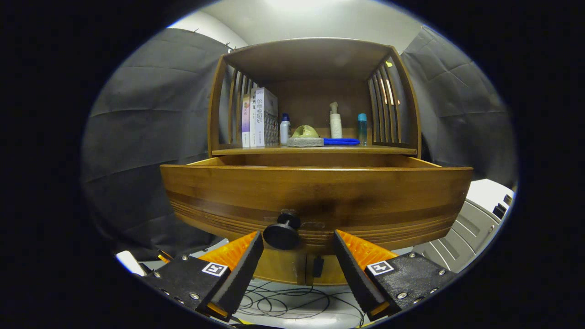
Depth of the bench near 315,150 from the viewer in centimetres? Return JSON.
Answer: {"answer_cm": 31.6}
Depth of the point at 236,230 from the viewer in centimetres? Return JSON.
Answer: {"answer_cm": 19.4}
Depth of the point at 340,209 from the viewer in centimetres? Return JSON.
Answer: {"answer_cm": 15.0}
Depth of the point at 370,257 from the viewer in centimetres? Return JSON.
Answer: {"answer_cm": 8.1}
